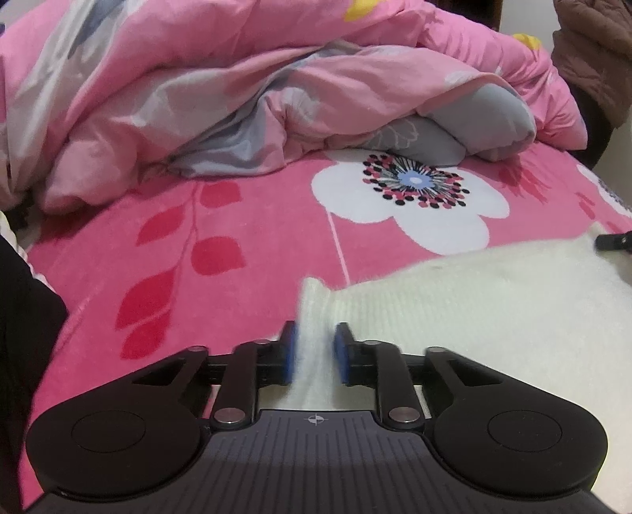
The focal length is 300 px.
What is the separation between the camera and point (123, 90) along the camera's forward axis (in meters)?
0.208

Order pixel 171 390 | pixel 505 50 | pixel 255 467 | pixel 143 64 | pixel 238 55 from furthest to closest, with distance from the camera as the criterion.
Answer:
pixel 505 50
pixel 238 55
pixel 143 64
pixel 171 390
pixel 255 467

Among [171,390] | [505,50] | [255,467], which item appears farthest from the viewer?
[505,50]

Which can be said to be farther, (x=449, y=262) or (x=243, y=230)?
(x=243, y=230)

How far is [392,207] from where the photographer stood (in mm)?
291

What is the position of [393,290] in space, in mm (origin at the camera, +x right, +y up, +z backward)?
(47, -17, -175)

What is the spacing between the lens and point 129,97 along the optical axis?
213 mm

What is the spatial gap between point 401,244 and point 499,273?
91 mm

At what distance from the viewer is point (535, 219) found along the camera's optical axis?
0.297m

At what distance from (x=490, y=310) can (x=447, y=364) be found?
10.4cm

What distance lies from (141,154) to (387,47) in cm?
32.2

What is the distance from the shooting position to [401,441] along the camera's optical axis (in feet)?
0.174

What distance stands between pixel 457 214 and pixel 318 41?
26.2 cm

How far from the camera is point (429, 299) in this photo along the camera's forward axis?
16.9 cm

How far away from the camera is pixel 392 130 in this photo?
33.7 centimetres

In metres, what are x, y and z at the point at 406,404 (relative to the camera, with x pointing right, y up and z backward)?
(0.022, -0.036, -0.066)

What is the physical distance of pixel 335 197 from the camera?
0.297 m

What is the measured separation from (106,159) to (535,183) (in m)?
0.578

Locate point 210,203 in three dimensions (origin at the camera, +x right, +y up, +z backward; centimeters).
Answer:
(-10.7, 5.8, -28.1)

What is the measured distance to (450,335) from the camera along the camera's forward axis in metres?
0.151

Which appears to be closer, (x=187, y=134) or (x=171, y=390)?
(x=171, y=390)

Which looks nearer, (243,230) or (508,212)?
(243,230)

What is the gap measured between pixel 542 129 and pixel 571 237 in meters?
0.433
